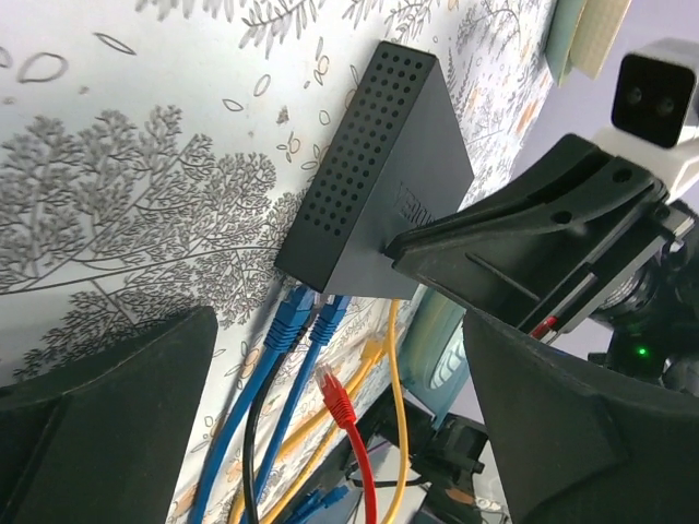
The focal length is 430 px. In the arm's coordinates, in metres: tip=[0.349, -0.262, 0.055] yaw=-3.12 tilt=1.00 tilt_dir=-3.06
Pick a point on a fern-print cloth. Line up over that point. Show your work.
Fern-print cloth: at (168, 126)
Going straight down, the gripper lands at: (251, 271)
Gap right in the image: about -0.016 m
Gap up in the image: about 0.068 m
Image right, in the arm's axes = (cos(yaw), sin(yaw)) = (cos(-3.12), sin(-3.12)) = (-1.000, -0.022)
Image up, in the arm's axes = (-sin(yaw), cos(yaw)) = (0.022, -1.000)
Move = gap right * image right + gap up * image up = -0.016 * (-1.000, -0.022) + 0.068 * (0.022, -1.000) = (0.017, -0.068) m
Target = tip + move = (0.349, -0.262) + (0.017, -0.068) = (0.366, -0.330) m
Distance to move = sqrt(0.017^2 + (-0.068)^2) = 0.070 m
Lined up before moving (within 0.02 m)? 0.070 >= 0.02, so no
